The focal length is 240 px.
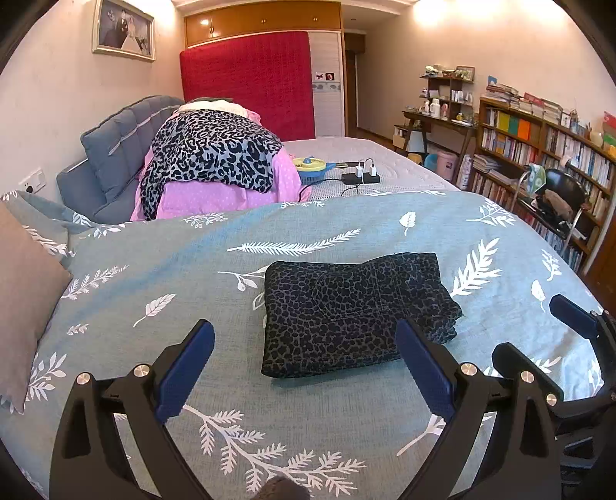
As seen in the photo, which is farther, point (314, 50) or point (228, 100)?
point (314, 50)

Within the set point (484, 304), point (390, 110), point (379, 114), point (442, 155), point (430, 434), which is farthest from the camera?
point (379, 114)

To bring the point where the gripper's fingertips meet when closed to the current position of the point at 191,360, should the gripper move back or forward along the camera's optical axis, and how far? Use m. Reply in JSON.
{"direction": "back", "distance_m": 0.046}

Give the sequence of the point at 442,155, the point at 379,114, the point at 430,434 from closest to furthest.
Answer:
the point at 430,434 < the point at 442,155 < the point at 379,114

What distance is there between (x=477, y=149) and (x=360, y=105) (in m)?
3.85

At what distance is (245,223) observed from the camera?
1.944 feet

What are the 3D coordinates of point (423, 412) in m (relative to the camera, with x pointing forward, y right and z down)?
(0.237, 0.158, 0.212)

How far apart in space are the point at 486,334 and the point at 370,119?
533.3 cm

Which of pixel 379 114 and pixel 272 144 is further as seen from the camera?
pixel 379 114

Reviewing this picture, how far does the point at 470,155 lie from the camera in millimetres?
1947

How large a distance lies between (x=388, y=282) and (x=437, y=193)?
0.50 meters

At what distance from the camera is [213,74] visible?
233.5cm

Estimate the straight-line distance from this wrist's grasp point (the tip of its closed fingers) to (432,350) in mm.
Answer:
72

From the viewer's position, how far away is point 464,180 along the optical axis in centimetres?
215.4

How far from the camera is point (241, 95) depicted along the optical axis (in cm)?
256.6

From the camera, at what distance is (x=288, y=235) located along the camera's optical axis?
567 millimetres

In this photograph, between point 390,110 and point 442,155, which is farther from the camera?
point 390,110

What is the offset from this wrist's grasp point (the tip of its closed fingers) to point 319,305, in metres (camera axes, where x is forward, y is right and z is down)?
(0.234, 0.022, 0.044)

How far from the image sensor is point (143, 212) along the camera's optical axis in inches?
37.79

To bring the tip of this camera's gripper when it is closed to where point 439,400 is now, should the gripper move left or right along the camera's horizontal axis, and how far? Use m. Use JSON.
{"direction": "right", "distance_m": 0.049}

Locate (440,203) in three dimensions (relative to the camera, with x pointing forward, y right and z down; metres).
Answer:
(0.640, 0.419, -0.158)

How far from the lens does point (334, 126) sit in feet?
11.03

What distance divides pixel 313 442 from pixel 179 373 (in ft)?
0.81

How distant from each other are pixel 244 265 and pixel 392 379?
14.44 inches

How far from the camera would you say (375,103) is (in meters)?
4.04

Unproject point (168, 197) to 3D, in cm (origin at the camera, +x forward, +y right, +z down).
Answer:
(84.8, -57.0, -23.7)

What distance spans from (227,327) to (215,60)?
11.381ft
